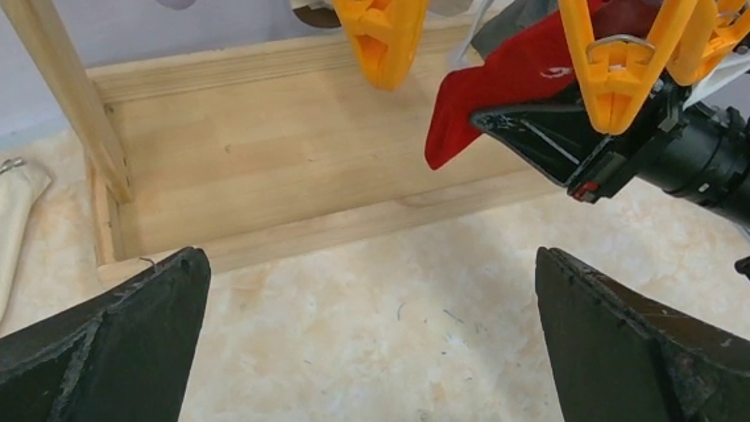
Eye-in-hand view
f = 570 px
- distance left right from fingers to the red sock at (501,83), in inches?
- 3.4 inches right.
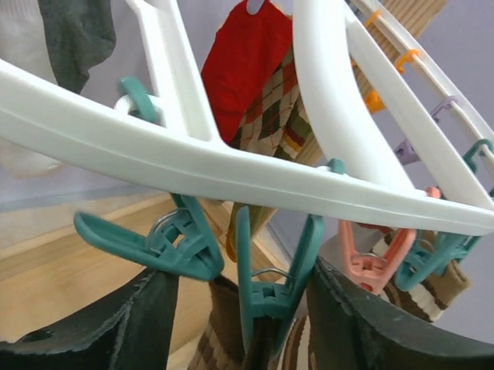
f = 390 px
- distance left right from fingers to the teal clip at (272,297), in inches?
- 0.4 inches right.
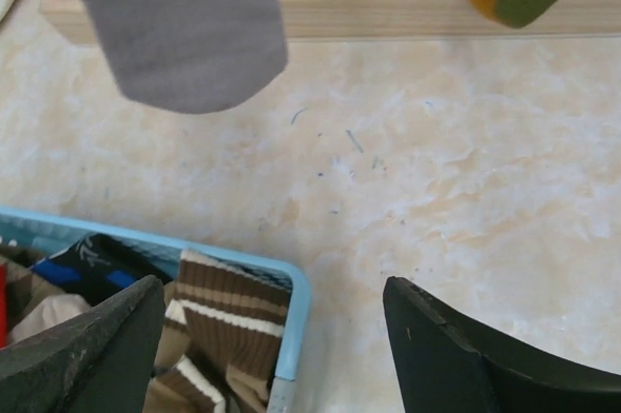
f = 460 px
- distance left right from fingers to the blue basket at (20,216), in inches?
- 7.4 inches left.
